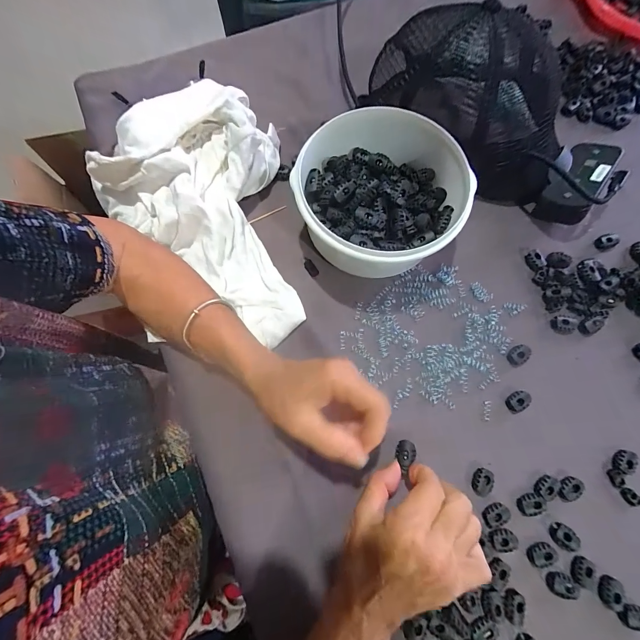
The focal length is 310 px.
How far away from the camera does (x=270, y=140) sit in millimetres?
351

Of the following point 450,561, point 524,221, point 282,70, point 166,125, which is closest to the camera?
point 450,561

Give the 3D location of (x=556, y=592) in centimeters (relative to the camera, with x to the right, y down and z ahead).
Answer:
(19.9, 22.9, 25.7)

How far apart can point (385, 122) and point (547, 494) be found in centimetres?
38.1

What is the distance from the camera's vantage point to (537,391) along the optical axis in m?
0.306

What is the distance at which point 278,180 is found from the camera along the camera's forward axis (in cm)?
36.4

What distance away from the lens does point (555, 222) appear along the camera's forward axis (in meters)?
0.346

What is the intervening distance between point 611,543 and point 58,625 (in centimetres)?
41.1

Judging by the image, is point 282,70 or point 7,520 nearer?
point 7,520

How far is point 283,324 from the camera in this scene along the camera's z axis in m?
0.313

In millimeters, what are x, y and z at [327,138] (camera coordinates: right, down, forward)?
(8, -185, 312)

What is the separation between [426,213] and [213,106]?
0.250m

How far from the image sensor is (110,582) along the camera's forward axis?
0.645 feet

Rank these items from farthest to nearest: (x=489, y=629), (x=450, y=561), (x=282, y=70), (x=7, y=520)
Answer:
(x=282, y=70), (x=489, y=629), (x=450, y=561), (x=7, y=520)

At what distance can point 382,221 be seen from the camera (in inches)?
11.09

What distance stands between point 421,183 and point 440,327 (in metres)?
0.155

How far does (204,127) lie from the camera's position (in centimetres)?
35.4

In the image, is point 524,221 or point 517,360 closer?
point 517,360

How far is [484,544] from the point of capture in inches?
10.41

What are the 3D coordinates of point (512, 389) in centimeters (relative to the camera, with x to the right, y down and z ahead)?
(19.2, 7.0, 30.6)

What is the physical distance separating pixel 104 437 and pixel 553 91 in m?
0.544

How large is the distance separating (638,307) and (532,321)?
0.108 m

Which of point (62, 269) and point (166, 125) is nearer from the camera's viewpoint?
point (62, 269)
